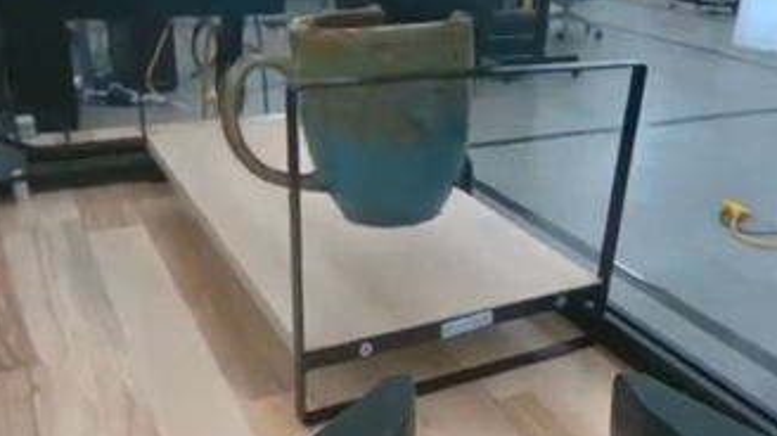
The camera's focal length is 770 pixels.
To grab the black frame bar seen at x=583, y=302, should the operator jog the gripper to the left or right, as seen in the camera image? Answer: Right
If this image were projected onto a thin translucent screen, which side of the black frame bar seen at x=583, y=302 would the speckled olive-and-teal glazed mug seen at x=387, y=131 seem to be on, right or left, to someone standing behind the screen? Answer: Right
